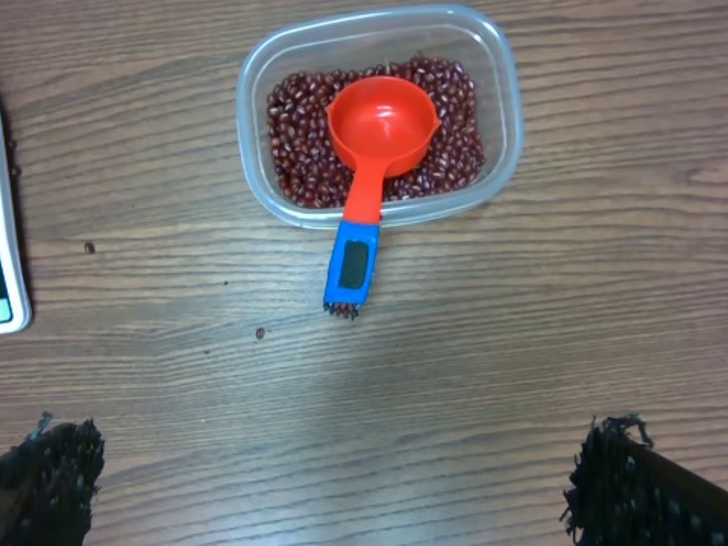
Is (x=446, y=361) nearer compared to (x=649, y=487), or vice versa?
(x=649, y=487)

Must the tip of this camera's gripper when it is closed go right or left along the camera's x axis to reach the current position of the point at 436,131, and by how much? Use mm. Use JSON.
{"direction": "right", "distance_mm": 50}

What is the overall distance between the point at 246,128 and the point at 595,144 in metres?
0.244

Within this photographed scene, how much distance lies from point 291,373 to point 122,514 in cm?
16.1

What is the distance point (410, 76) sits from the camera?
318mm

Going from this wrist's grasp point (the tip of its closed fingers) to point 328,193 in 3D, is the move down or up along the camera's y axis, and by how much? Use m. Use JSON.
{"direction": "up", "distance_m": 0.085}

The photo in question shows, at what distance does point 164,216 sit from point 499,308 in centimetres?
24.9

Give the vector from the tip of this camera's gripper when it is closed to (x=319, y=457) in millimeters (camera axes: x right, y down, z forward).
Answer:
(-28, 97, 255)

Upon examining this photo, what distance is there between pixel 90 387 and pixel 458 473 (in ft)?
0.893

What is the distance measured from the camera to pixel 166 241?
0.349m

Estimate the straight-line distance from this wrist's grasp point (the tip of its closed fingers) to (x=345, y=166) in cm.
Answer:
24.1

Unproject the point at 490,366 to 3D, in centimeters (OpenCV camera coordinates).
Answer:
(8.9, 6.6, 35.3)

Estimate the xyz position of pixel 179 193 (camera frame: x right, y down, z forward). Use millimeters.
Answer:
(-133, -57, 349)

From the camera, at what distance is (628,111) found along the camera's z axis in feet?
1.165

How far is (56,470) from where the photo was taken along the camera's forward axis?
7.8 centimetres

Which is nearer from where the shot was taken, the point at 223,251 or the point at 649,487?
the point at 649,487

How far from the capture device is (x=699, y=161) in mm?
356

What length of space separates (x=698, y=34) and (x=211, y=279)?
15.29 inches

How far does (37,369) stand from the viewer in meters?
0.347

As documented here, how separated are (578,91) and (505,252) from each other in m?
0.126

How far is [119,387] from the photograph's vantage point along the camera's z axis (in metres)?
0.348

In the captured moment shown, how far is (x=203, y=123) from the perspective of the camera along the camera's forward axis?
34.9 centimetres

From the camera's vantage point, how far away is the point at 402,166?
29.1 centimetres

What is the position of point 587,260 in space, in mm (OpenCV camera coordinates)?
(158, -9, 354)
